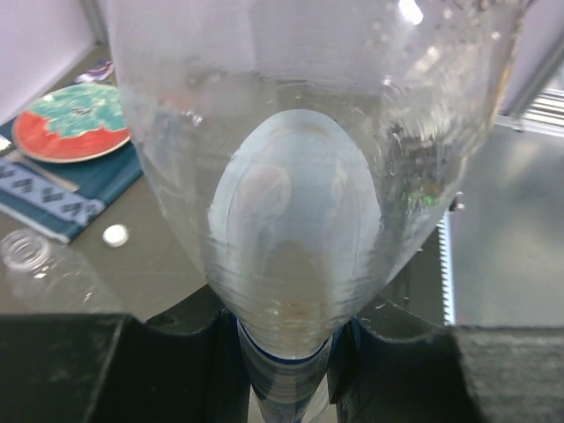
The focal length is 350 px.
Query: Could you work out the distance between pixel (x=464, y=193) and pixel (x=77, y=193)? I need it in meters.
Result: Approx. 0.68 m
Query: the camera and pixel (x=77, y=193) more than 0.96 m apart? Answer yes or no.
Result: No
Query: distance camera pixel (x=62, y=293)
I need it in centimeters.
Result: Approx. 32 cm
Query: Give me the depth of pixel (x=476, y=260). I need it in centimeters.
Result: Approx. 55 cm
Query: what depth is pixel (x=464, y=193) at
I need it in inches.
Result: Approx. 25 in
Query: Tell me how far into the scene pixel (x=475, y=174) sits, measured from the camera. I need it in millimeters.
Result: Approx. 672 mm
